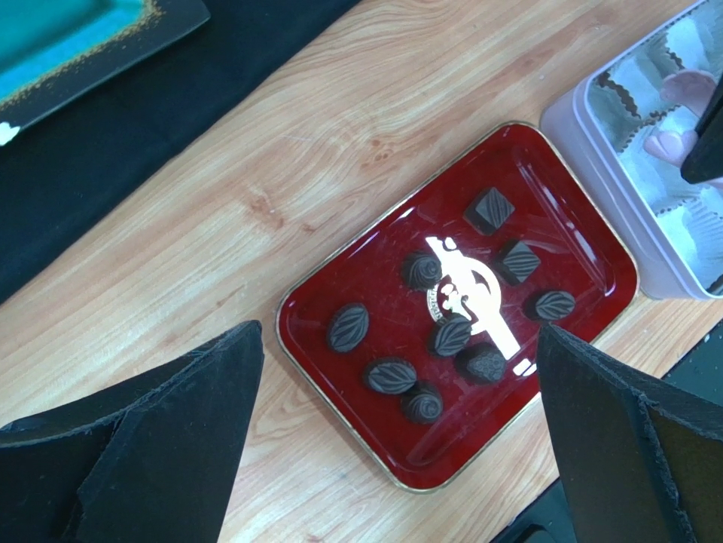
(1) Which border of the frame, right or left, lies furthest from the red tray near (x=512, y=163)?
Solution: left
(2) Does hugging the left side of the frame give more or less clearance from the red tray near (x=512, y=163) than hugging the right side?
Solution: more
